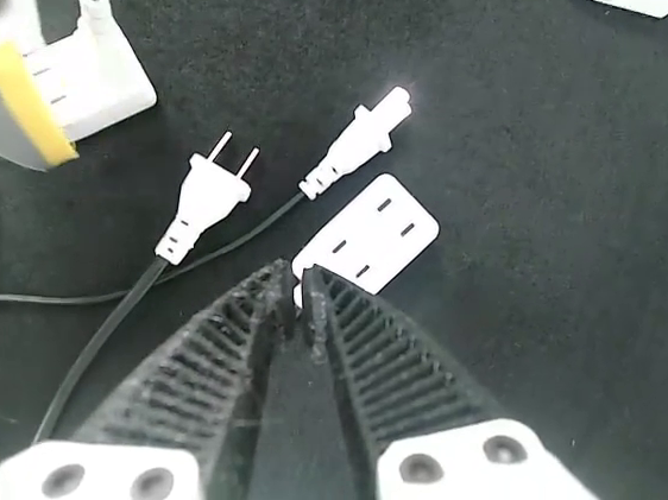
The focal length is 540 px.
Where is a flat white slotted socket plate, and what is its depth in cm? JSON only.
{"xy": [370, 228], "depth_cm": 18.8}
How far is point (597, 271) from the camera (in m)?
0.21
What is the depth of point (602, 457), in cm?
19.8
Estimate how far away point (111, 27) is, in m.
0.19
